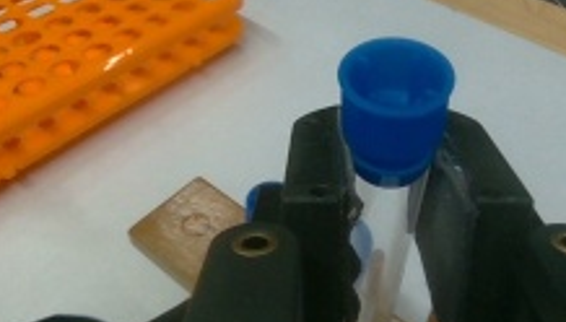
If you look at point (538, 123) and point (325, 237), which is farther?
point (538, 123)

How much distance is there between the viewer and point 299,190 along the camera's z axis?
0.08 meters

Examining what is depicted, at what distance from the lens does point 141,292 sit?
0.29m

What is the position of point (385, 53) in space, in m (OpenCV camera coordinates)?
(0.014, -0.015, 0.076)

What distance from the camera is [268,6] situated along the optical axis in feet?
1.51

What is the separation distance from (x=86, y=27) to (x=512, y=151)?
28.1 cm

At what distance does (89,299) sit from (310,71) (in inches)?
8.18

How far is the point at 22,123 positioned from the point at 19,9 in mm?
109

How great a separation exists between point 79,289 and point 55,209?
0.188ft

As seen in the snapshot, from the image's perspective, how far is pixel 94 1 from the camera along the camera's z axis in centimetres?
38.7

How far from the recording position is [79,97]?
0.33m

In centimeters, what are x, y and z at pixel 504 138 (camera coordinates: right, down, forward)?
(14.1, -1.4, 34.9)

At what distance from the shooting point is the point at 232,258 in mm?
69

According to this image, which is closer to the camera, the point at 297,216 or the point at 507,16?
the point at 297,216

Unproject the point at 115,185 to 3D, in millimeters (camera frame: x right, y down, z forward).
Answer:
(-97, 14, 339)

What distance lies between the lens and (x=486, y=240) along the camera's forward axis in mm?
73

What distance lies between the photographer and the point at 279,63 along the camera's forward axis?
410mm

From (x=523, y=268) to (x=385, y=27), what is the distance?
38.8 centimetres

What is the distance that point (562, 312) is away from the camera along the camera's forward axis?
0.194 feet

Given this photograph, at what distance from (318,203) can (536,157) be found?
0.30 metres

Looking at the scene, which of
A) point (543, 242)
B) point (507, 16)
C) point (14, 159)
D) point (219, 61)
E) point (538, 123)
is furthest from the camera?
point (507, 16)

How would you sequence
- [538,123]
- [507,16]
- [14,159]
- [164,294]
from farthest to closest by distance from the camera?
[507,16] > [538,123] > [14,159] > [164,294]

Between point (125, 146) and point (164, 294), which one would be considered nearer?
point (164, 294)
